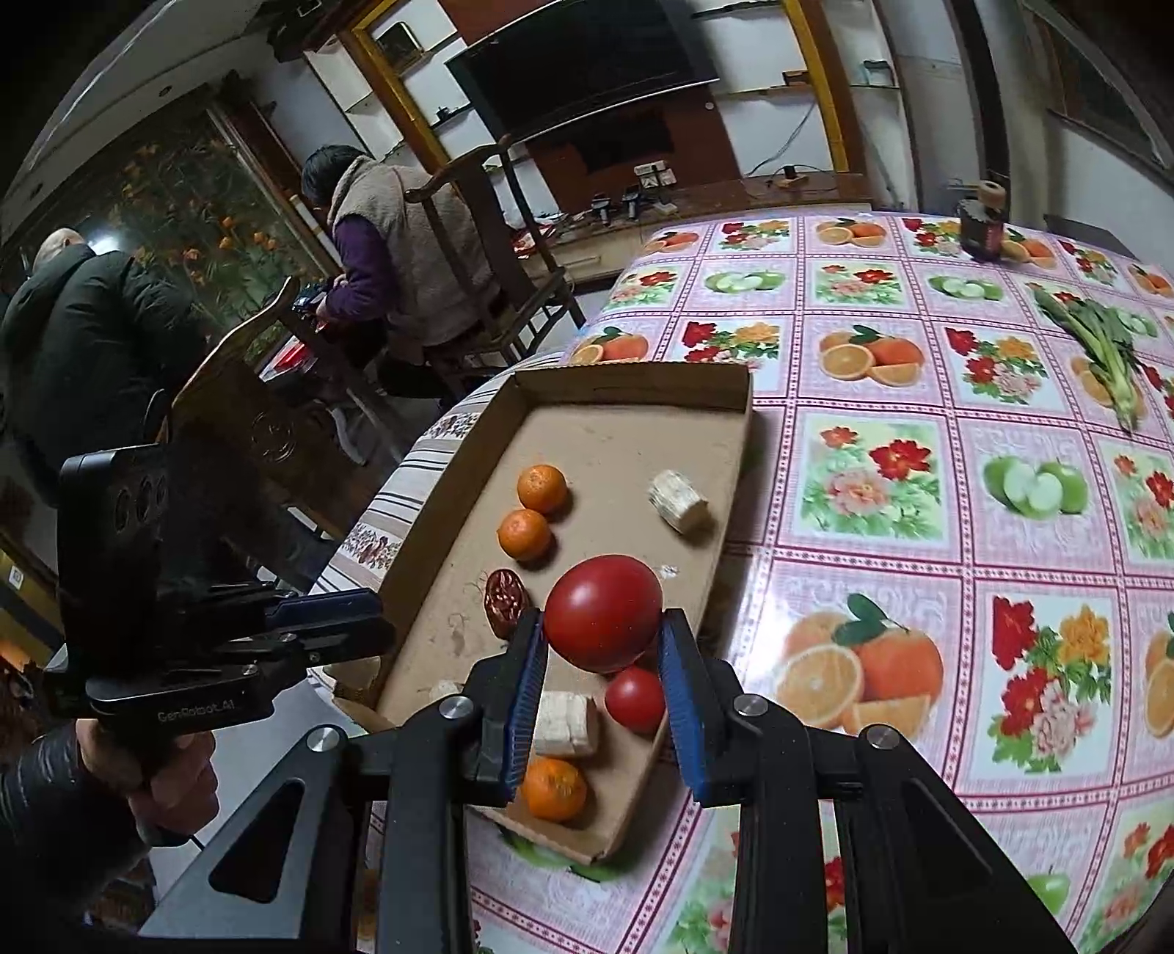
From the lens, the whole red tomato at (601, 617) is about 11 cm away.
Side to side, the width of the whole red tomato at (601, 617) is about 3 cm.
